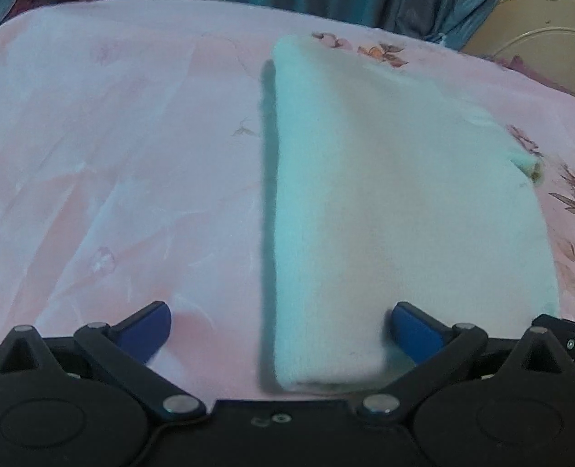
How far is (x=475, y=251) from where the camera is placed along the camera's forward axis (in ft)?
0.541

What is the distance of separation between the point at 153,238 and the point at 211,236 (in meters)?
0.031

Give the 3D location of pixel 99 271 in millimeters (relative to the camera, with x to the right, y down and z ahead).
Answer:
(-95, 20, 152)

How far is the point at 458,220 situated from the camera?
0.174 m

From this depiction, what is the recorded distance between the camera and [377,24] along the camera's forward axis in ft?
4.165

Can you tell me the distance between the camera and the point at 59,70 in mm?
249

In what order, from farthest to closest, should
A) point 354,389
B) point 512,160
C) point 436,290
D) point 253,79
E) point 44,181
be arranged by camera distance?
point 253,79 → point 512,160 → point 44,181 → point 436,290 → point 354,389

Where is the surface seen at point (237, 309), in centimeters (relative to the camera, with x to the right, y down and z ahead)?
(-2.3, 3.5, 15.3)

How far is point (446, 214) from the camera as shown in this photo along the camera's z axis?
0.175 meters

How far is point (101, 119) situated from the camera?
0.731 ft

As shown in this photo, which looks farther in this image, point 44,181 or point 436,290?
point 44,181

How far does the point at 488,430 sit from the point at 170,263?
0.153 meters

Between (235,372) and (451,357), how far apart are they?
90mm

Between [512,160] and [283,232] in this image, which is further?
[512,160]

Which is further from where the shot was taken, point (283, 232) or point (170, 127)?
point (170, 127)

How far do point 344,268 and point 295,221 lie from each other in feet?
0.104

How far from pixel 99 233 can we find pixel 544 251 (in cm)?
26.3

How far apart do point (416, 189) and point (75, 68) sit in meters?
0.319

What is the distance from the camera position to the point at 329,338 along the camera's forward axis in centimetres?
12.8

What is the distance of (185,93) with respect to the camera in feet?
0.853

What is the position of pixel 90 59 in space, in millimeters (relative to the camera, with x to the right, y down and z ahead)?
(-197, -174, 265)

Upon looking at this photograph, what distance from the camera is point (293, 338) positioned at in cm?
12.7

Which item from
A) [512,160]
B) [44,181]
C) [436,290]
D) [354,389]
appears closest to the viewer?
[354,389]
